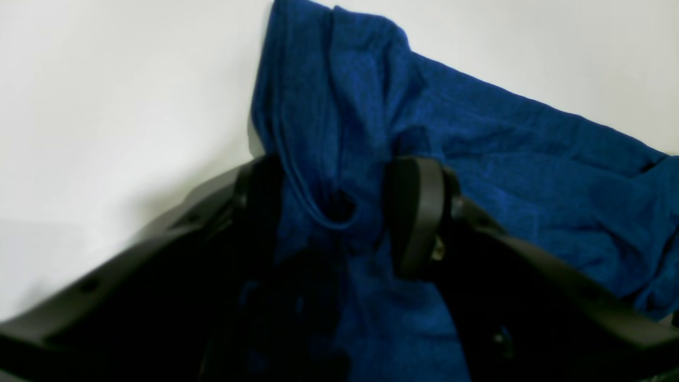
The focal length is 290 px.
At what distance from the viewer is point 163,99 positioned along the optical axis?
110mm

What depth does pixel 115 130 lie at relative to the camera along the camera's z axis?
0.343ft

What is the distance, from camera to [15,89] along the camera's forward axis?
0.092m

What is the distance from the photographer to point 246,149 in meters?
0.123
